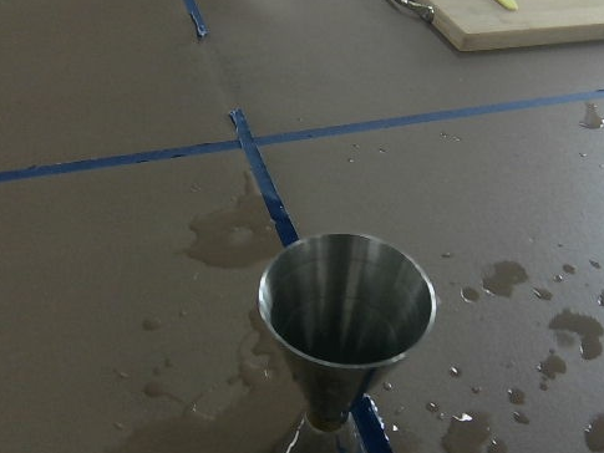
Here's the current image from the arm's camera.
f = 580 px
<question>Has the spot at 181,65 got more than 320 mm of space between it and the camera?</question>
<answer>Yes</answer>
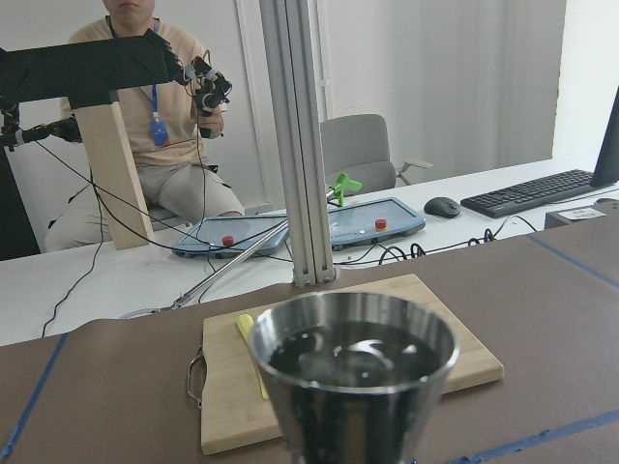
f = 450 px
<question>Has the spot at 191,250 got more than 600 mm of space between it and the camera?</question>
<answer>Yes</answer>
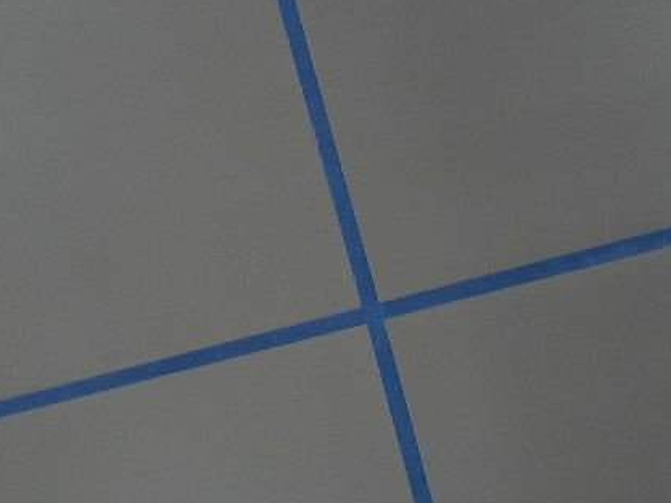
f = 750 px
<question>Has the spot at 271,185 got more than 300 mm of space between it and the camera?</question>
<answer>Yes</answer>
